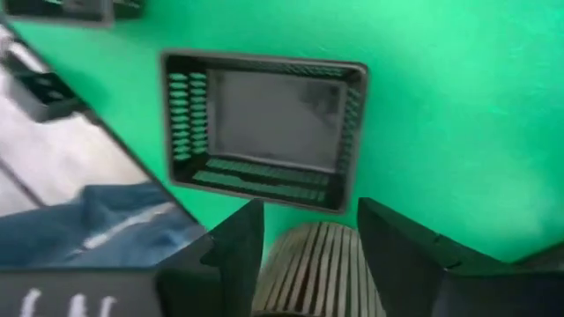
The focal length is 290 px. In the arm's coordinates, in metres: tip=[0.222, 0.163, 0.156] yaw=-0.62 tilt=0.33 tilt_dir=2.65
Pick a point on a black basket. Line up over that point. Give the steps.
Black basket: pixel (263, 113)
Going straight down, the gripper lands at: (349, 123)
Error right in the picture ≈ -0.082 m
Error up in the picture ≈ -0.004 m
Picture right, in the arm's axes = (cos(yaw), sin(yaw)) = (cos(-0.62), sin(-0.62)) = (0.814, -0.581)
Picture up, in the arm's axes = (-sin(yaw), cos(yaw)) = (0.581, 0.814)
Move = error right × picture right + error up × picture up = -0.082 × (0.814, -0.581) + (-0.004) × (0.581, 0.814) = (-0.069, 0.044) m
Goal = tip + move = (0.222, 0.163) + (-0.069, 0.044) = (0.153, 0.207) m
Length of the move = √((-0.069)² + 0.044²) = 0.082 m
Lined up before the move (within 0.02 m)? 0.082 ≥ 0.02, so no
